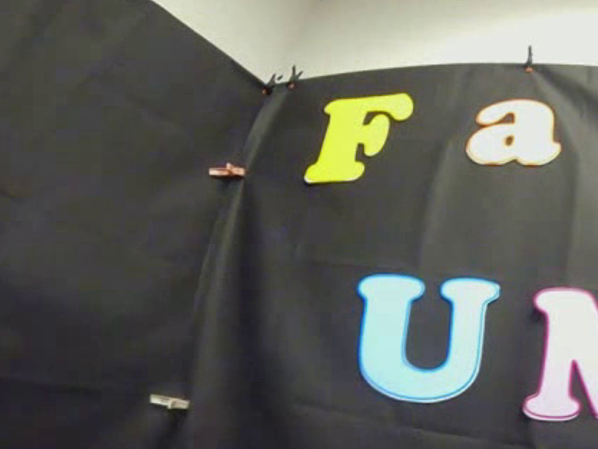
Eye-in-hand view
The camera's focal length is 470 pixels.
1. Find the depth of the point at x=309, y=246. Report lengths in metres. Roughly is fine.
1.21 m.
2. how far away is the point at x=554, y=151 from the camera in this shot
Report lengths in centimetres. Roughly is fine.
102 cm.
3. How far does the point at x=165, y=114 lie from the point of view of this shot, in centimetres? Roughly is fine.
130 cm.
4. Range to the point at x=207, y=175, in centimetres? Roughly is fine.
140 cm.
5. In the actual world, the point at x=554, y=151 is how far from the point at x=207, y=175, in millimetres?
962 mm.
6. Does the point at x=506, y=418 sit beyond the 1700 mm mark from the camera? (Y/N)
N.
